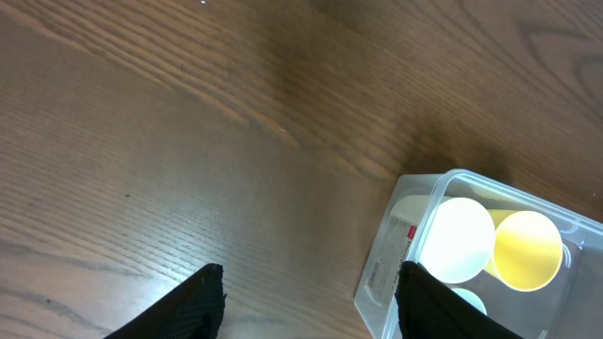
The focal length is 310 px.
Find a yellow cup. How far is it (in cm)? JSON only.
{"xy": [526, 250], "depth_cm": 30.0}
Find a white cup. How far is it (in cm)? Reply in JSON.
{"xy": [456, 239], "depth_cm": 27.5}
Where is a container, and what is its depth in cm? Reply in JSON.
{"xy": [382, 268], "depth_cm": 30.1}
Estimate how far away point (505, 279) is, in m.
0.287
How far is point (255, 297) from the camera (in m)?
0.329
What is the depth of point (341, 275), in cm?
34.7
